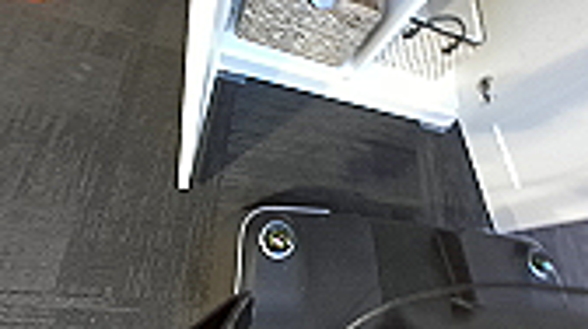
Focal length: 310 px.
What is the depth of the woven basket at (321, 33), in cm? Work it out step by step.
True size ≈ 32.4 cm
Edges: (239, 33), (369, 33)
Size in the image = 369 − 239 = 130 px
Depth = focal length × true size / size in the image = 310 × 32.4 / 130 = 77.3 cm
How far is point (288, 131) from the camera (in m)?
0.875
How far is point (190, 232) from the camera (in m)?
0.702
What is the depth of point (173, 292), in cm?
65.4
